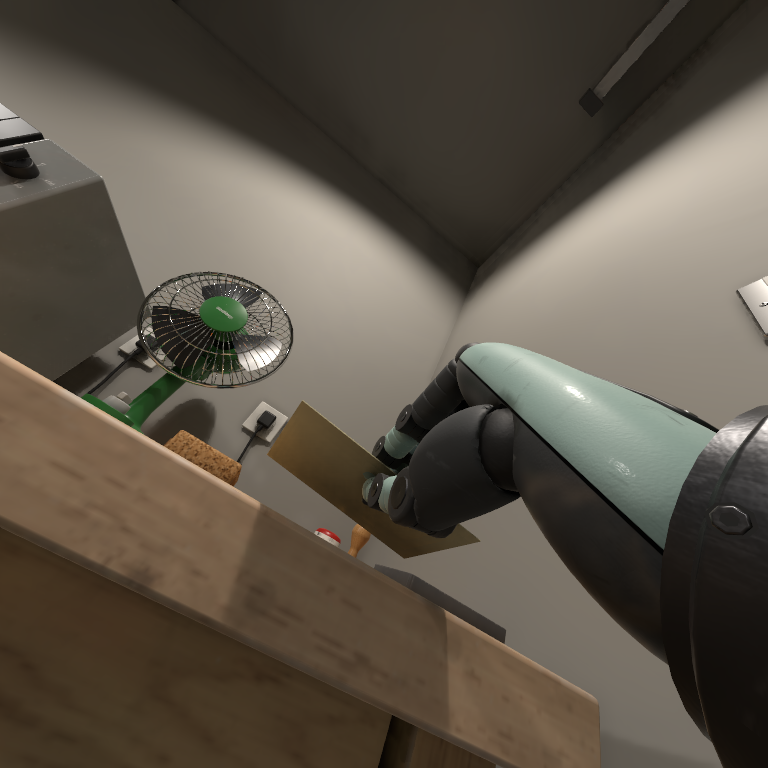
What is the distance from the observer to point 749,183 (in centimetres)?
40.6

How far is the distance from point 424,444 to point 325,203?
142.6 cm

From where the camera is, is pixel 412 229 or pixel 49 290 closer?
pixel 49 290

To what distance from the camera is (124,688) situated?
0.14 meters

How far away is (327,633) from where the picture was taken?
136 millimetres

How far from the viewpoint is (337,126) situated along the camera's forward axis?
1.40 metres

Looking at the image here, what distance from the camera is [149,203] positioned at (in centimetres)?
85.3

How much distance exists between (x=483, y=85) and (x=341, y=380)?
129.6 centimetres

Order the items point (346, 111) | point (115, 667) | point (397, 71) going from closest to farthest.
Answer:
point (115, 667) → point (397, 71) → point (346, 111)

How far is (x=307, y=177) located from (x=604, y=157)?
1148mm

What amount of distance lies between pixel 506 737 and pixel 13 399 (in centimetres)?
29.4

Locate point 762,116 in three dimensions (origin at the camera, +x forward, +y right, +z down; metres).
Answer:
(0.465, 0.627, -0.443)

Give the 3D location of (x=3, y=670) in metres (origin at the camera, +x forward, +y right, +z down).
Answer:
(0.124, -0.168, 0.126)

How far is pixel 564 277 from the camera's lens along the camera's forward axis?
0.70 meters

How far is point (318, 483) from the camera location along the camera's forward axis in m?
0.19

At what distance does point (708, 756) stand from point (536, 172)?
1.63 m

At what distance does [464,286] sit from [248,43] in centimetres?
151.3

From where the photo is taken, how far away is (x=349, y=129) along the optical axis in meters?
1.39

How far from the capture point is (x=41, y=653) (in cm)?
13.0

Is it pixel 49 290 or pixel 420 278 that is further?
pixel 420 278

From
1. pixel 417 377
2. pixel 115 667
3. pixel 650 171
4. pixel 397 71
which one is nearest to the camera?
pixel 115 667

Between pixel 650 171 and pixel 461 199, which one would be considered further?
pixel 461 199

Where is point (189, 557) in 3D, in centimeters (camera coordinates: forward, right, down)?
(12.4, -8.6, 7.7)
